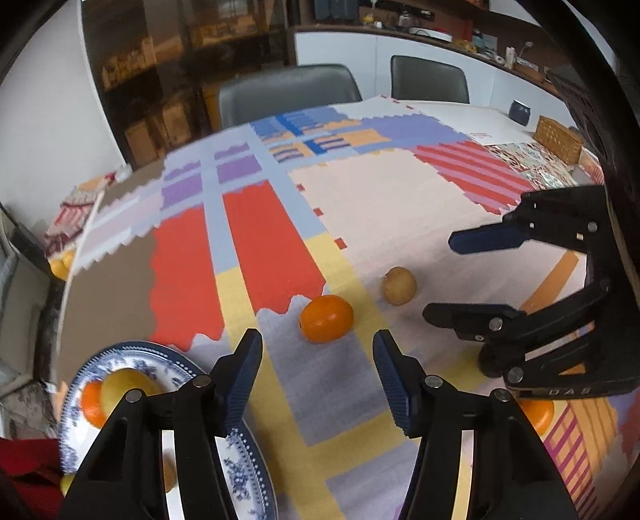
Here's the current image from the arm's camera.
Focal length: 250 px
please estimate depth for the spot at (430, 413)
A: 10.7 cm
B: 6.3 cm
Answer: B
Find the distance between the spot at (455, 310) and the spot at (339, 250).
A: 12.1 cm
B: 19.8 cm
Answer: A
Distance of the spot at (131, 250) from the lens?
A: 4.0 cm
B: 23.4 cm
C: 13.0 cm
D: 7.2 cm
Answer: B
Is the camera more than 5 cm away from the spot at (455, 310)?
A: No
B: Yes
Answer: B
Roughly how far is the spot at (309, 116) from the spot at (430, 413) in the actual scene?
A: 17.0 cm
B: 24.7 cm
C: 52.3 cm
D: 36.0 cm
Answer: C
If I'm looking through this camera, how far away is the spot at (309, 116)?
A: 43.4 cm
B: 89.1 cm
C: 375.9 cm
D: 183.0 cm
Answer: A
